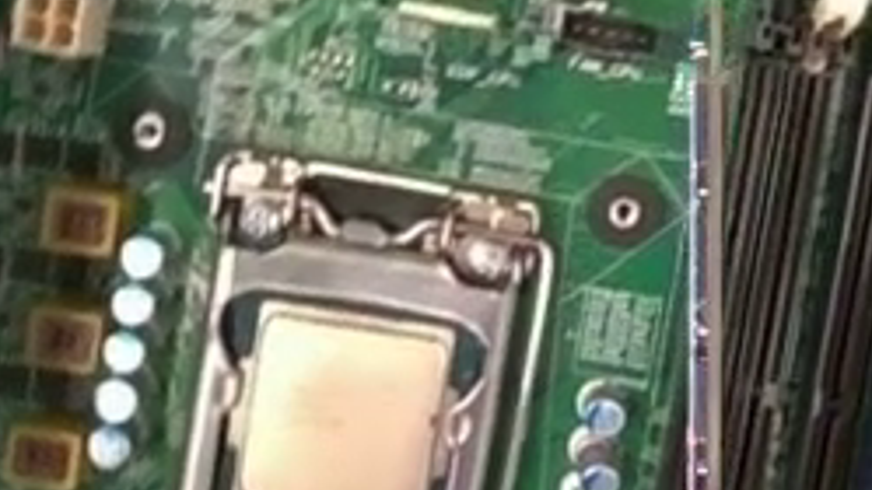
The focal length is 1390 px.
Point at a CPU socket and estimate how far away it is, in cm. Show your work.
Position in the image: (372, 313)
Edges: (202, 378), (517, 423)
Size in the image = √((517 − 202)² + (423 − 378)²) = 318 px
Physical size ≈ 4.9 cm
Depth = focal length × physical size ÷ size in the image = 1390 × 4.9 ÷ 318 = 21.4 cm
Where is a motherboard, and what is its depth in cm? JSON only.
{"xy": [117, 236], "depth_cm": 21.0}
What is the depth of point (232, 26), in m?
0.217
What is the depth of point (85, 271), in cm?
21.6
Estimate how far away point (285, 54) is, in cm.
21.8
